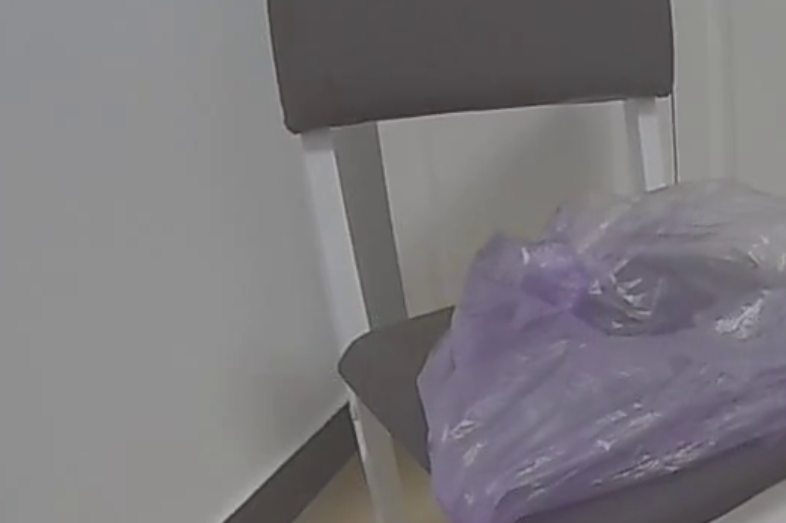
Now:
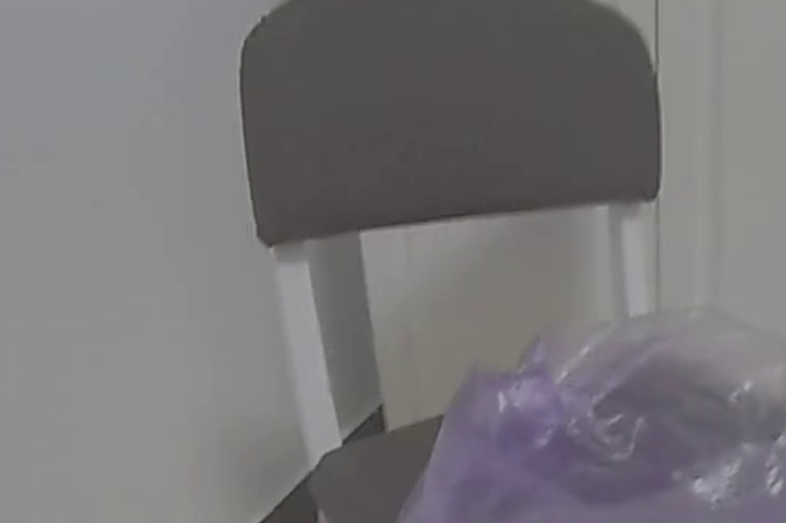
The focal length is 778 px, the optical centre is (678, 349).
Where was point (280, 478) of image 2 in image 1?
[314, 411]
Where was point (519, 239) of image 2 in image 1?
[536, 153]
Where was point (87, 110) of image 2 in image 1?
[111, 43]
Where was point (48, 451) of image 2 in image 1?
[80, 373]
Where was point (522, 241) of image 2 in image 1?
[539, 154]
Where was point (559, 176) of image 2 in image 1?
[574, 67]
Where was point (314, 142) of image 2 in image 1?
[336, 29]
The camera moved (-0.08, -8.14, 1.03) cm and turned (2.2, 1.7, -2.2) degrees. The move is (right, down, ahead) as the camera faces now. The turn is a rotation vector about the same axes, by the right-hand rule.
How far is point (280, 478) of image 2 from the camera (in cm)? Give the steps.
Match in image 1: (314, 411)
Lens distortion: too large to triangulate
Depth ≈ 114.9 cm
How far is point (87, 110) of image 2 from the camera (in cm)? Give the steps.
Match in image 1: (111, 43)
Lens distortion: too large to triangulate
Depth ≈ 71.7 cm
